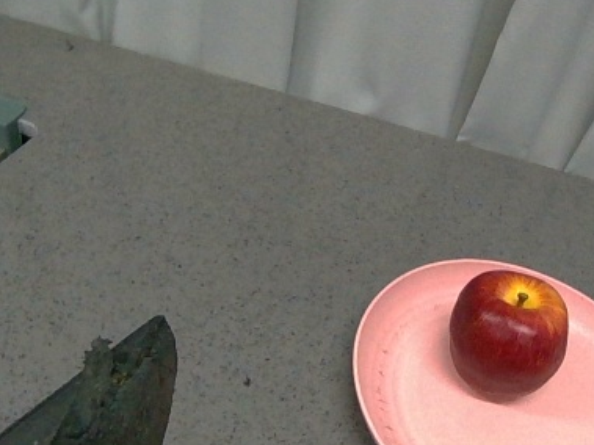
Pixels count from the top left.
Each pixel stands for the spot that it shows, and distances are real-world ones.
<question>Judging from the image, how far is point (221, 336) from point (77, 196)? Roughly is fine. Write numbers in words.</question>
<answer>nineteen centimetres</answer>
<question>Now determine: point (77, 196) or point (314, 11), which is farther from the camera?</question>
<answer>point (314, 11)</answer>
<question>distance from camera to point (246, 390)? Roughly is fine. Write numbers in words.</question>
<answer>forty centimetres</answer>
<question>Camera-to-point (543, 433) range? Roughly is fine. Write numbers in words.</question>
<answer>thirty-nine centimetres</answer>
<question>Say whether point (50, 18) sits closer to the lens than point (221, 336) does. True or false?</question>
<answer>false</answer>
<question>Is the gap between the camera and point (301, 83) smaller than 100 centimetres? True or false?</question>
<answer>true</answer>
